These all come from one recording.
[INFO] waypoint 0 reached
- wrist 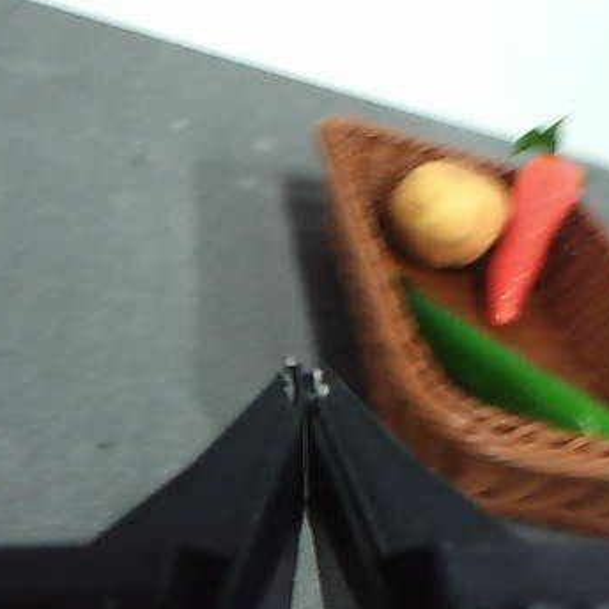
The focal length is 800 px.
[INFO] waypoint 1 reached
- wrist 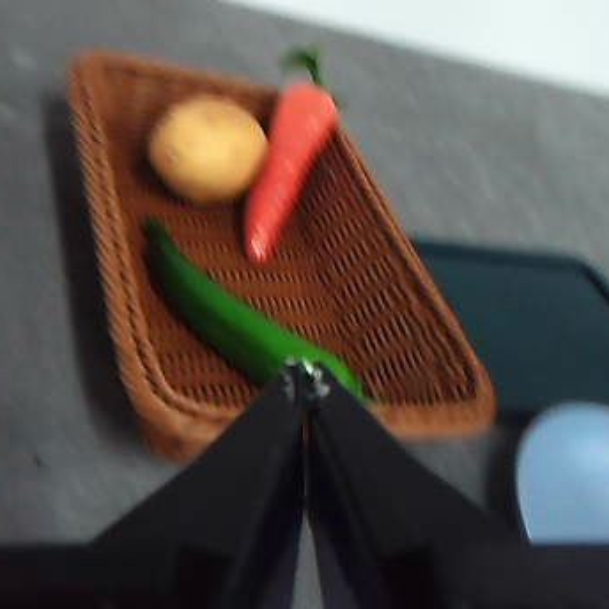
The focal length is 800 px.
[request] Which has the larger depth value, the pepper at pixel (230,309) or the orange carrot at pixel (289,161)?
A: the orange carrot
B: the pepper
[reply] A
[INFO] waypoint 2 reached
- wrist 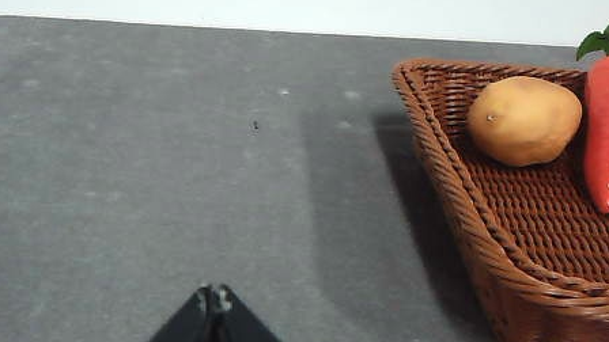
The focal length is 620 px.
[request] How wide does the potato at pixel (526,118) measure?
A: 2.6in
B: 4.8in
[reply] A
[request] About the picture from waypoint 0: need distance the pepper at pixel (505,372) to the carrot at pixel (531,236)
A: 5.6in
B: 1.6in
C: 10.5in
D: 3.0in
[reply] A
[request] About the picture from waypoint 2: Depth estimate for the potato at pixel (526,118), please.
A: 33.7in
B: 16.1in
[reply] B
